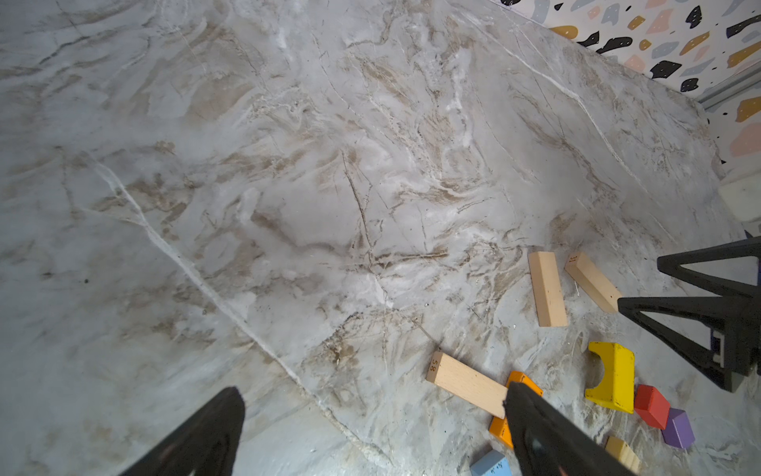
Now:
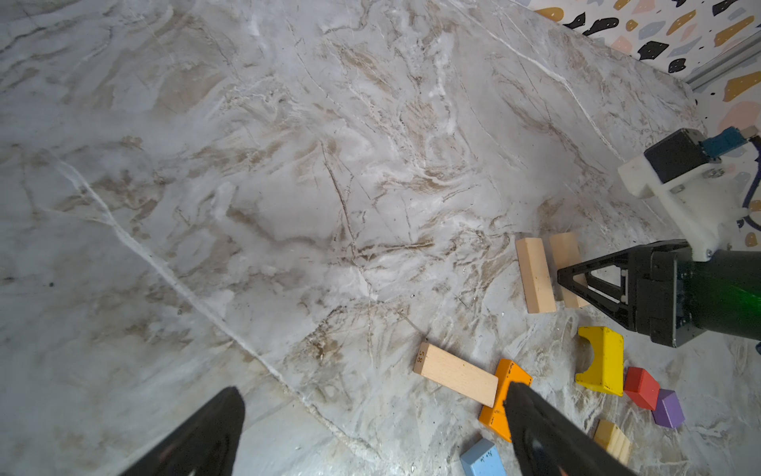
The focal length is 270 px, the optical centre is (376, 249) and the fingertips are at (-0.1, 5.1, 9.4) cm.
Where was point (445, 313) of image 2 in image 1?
[458, 323]
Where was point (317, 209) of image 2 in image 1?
[337, 217]
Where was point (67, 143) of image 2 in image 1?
[105, 146]
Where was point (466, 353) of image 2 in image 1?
[477, 363]
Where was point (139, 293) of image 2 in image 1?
[167, 292]
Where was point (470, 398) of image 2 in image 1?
[481, 408]
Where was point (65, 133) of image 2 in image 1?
[104, 137]
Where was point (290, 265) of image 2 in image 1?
[310, 270]
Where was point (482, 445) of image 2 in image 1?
[492, 456]
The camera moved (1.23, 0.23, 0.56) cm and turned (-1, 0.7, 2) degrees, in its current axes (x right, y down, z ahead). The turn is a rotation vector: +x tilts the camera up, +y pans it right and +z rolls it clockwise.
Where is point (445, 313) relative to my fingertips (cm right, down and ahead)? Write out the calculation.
Match in image 1: (458, 323)
Lens distortion: small
Corrected for the turn = (458, 323) rotated by (1, -0.7, -2) degrees = (456, 315)
Disparity in x = 456 - 445 = 11 px
Pixels from centre = 456 - 376 = 80 px
Depth = (focal length * move right - pixels from centre * move ahead) / disparity = (270 * 1.23 - 80 * 0.56) / 11 = (332.1 - 44.8) / 11 = 287.3 / 11 = 26.1 cm
Right of the camera ≈ 6.7 cm
Down from the camera ≈ 5.8 cm
Offset = (right, down, depth) - fingertips = (6.7, 5.8, 26.1) - (-0.1, 5.1, 9.4) = (6.8, 0.7, 16.7) cm
Is that point where the fingertips would close? no
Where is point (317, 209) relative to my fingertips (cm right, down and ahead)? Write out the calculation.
Match in image 1: (337, 217)
Lens distortion: small
Corrected for the turn = (337, 217) rotated by (1, -0.7, -2) degrees = (332, 214)
Disparity in x = 332 - 317 = 15 px
Pixels from centre = 332 - 376 = -44 px
Depth = (focal length * move right - pixels from centre * move ahead) / disparity = (270 * 1.23 - (-44) * 0.56) / 15 = (332.1 - (-24.64)) / 15 = 356.74 / 15 = 23.8 cm
Right of the camera ≈ -5.2 cm
Down from the camera ≈ -3.3 cm
Offset = (right, down, depth) - fingertips = (-5.2, -3.3, 23.8) - (-0.1, 5.1, 9.4) = (-5.1, -8.4, 14.4) cm
Is that point where the fingertips would close? no
